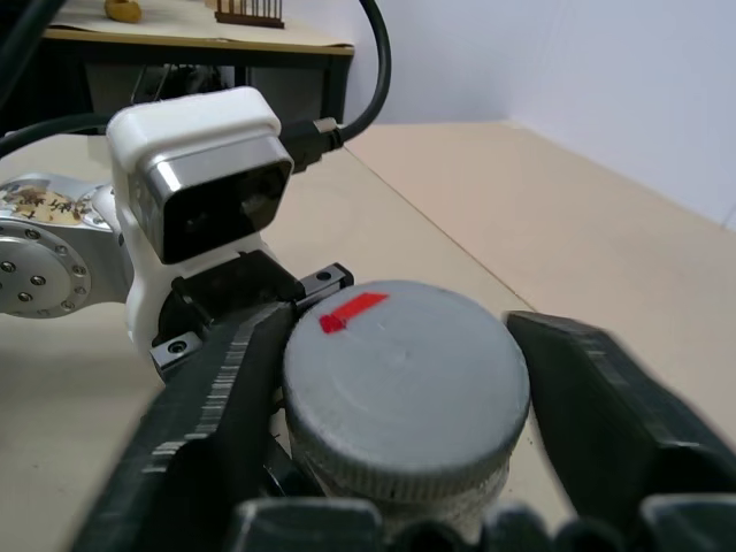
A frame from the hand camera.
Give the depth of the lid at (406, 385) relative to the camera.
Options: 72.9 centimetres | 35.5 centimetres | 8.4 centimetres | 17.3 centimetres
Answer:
8.4 centimetres
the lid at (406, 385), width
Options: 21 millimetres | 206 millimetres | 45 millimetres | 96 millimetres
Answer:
45 millimetres
